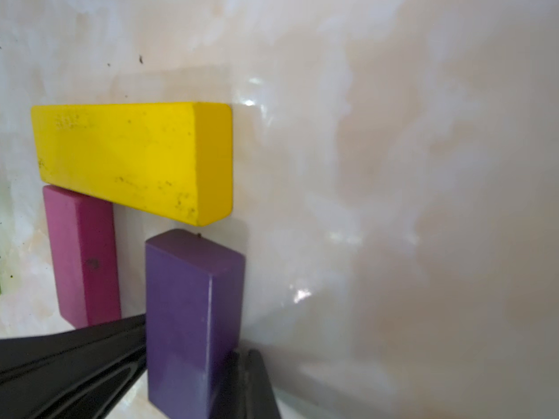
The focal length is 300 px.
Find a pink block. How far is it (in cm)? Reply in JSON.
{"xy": [80, 216], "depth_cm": 11.6}
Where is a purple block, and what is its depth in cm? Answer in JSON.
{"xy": [195, 271], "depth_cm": 8.0}
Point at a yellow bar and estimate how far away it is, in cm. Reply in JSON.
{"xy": [148, 156], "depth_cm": 8.5}
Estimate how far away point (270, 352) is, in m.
0.095
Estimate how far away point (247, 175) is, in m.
0.087
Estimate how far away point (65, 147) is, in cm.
10.9
